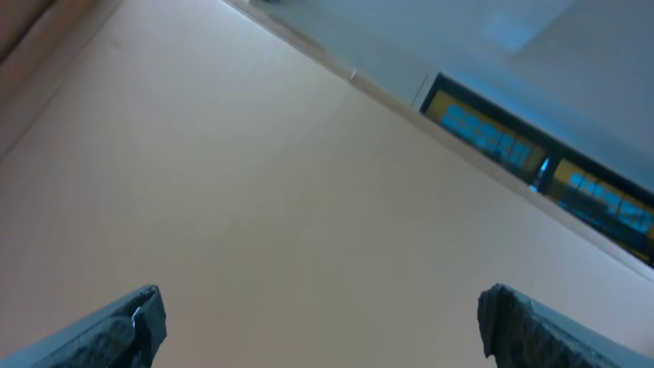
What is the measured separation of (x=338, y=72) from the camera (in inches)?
26.77

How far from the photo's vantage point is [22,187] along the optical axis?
0.595m

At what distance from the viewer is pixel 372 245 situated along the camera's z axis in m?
0.632

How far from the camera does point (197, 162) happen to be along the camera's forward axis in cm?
63.7

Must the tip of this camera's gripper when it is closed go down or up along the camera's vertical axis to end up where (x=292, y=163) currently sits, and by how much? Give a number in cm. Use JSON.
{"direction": "up", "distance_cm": 7.6}

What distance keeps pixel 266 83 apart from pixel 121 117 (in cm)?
28.5

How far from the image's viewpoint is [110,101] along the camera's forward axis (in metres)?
0.632

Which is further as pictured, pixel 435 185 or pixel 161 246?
pixel 435 185

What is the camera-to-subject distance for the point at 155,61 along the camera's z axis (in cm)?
65.3

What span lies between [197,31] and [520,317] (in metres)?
0.755

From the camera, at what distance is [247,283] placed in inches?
24.01

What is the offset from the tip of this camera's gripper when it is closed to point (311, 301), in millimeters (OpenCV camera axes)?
(-31, 180, 514)

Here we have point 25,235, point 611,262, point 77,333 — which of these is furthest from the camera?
point 611,262

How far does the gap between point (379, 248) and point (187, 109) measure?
1.510 ft

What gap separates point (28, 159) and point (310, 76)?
1.802 feet

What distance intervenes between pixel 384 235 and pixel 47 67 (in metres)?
0.699

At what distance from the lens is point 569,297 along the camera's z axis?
655mm

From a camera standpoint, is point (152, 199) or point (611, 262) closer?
point (152, 199)

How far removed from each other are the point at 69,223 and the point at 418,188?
0.655 metres

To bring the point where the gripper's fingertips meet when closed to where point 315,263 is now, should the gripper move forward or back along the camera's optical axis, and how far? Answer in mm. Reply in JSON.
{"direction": "forward", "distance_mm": 526}

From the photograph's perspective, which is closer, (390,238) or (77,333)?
(77,333)

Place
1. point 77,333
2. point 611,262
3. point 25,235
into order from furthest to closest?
1. point 611,262
2. point 25,235
3. point 77,333

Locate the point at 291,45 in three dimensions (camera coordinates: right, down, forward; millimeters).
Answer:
(-76, -288, 685)

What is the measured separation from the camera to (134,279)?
23.45 inches

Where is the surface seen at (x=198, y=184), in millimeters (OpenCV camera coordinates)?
(-247, -1, 631)

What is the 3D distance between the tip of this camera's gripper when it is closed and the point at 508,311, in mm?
48

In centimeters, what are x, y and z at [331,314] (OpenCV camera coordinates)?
(0.5, 23.7, 60.7)
